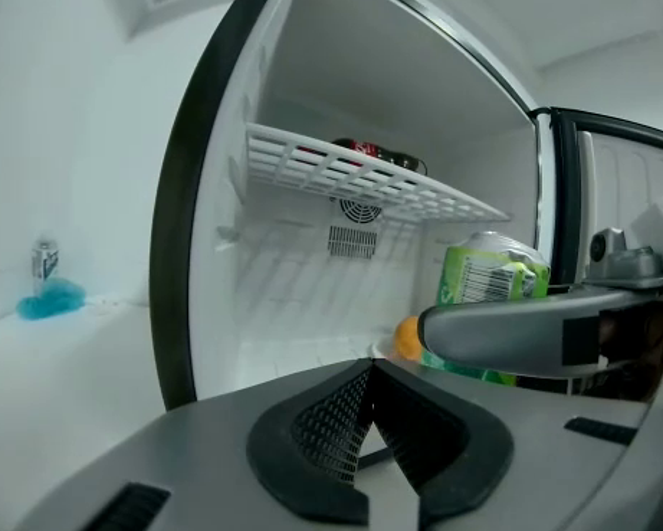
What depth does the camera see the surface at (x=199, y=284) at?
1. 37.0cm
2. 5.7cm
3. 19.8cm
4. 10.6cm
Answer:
4.
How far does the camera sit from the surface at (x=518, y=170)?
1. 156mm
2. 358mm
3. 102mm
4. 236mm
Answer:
4.
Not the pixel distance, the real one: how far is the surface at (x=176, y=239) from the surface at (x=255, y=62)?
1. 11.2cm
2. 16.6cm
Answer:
1.
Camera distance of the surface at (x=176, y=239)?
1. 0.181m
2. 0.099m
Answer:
2.
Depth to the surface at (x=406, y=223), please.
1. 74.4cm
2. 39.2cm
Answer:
2.
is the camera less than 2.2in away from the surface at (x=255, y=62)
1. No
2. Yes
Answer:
1.
